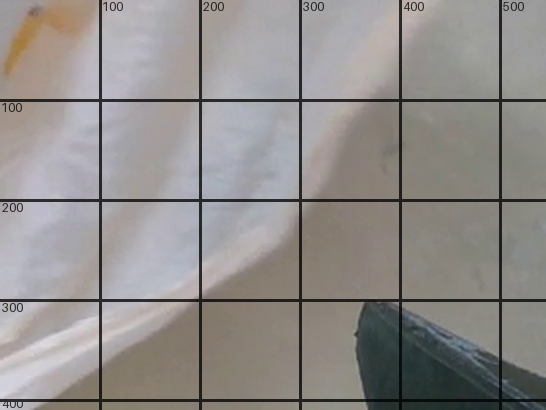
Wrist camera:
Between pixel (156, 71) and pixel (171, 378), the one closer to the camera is pixel (156, 71).
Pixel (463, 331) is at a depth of 36.3 cm.
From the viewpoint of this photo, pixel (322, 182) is 40.4 cm away.
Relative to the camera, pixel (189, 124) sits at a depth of 24.6 cm.
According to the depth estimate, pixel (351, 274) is 38.5 cm from the camera.
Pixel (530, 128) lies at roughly 38.2 cm from the camera.
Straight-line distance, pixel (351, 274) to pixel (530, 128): 10.0 cm.
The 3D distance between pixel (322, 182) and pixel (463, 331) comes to 9.3 cm.
